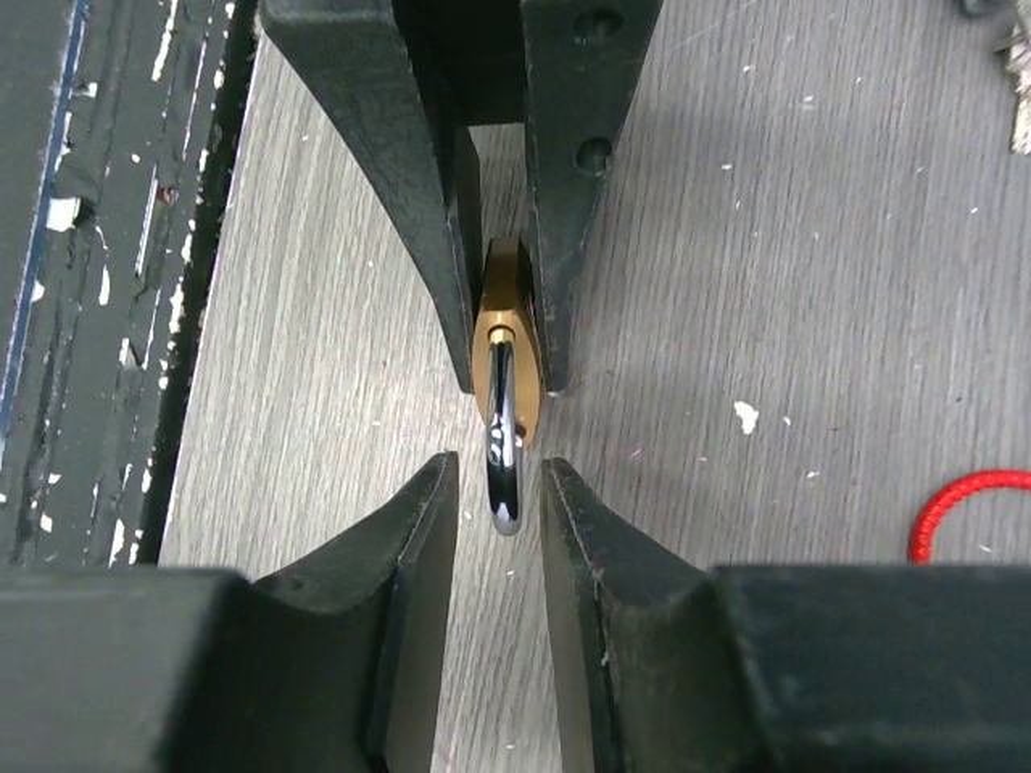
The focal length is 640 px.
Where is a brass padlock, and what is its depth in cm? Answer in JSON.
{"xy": [506, 355], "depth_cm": 15.0}
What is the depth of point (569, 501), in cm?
11.1
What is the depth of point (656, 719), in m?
0.05
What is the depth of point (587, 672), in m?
0.06
